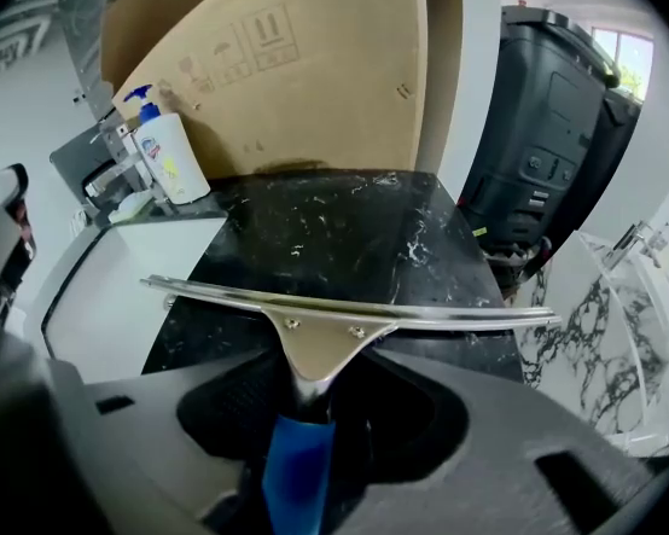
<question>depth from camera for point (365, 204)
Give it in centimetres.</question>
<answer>~21.1cm.</answer>
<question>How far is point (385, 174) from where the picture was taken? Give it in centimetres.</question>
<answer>~25.8cm.</answer>
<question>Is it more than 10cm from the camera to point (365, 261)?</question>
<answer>Yes.</answer>
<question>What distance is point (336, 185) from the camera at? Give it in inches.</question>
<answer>~9.6in.</answer>
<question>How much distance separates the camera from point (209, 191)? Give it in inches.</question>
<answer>~10.4in.</answer>
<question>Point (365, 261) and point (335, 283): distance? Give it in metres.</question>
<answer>~0.034m.</answer>
